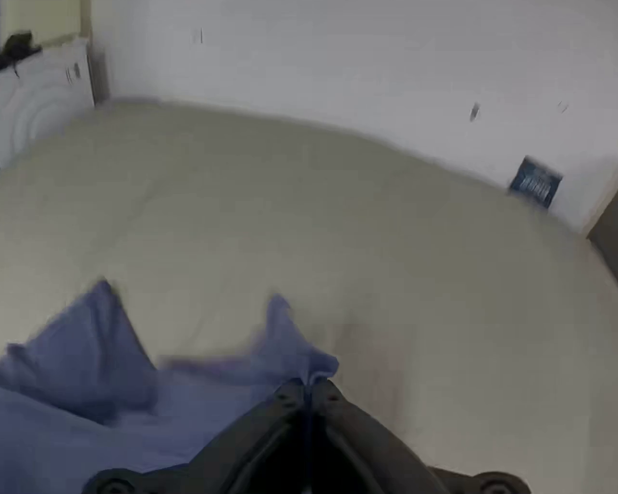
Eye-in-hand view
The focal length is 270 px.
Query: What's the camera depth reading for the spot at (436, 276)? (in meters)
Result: Looks like 0.425 m.
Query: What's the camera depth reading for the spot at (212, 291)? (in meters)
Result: Looks like 0.355 m.
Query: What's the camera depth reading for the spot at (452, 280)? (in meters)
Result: Looks like 0.422 m.
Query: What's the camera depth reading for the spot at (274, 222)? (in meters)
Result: Looks like 0.476 m.
